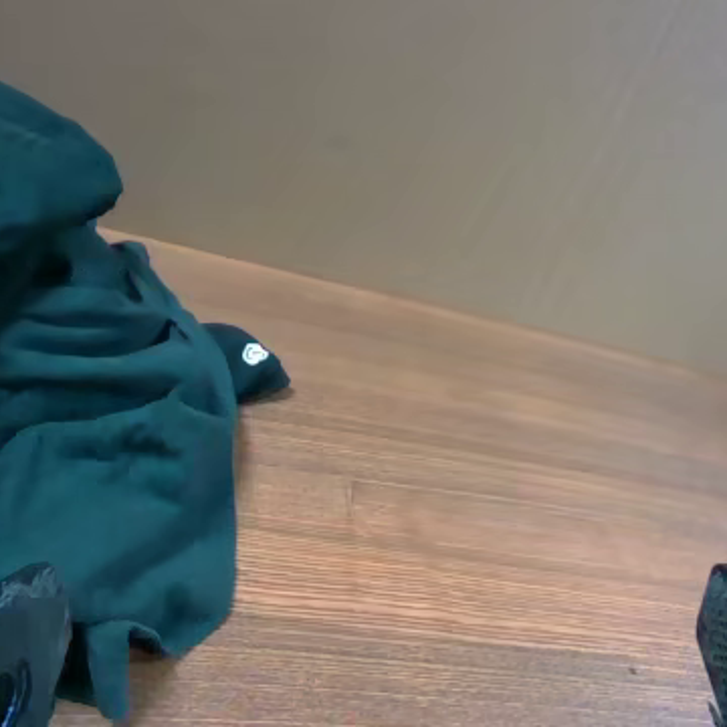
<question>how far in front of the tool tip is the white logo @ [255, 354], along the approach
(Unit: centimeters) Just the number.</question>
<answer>32.4</answer>
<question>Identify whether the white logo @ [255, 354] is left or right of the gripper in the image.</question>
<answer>left</answer>
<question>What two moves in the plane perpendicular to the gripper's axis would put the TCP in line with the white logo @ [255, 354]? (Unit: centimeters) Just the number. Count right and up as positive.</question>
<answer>(-8.9, -11.4)</answer>
